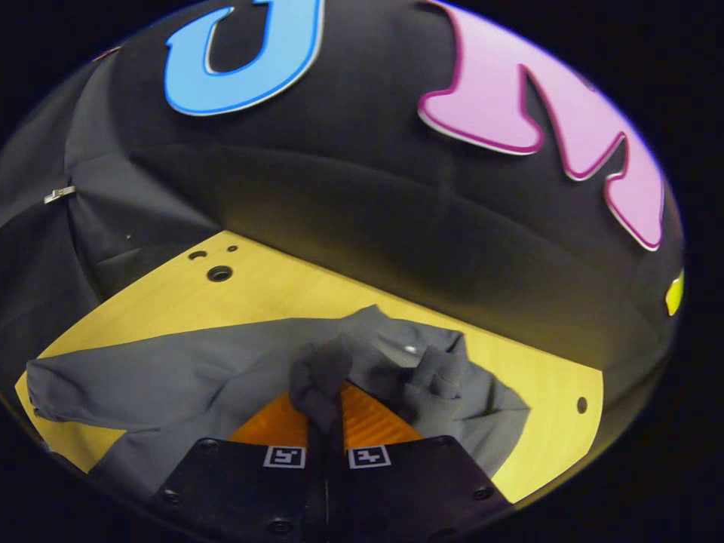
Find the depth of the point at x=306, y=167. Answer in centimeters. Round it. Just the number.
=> 28
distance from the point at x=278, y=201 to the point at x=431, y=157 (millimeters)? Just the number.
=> 250
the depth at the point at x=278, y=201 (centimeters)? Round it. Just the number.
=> 36
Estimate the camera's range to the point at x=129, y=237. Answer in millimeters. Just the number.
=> 511
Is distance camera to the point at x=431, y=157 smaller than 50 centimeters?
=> Yep
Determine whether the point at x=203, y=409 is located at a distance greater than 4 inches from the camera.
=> Yep
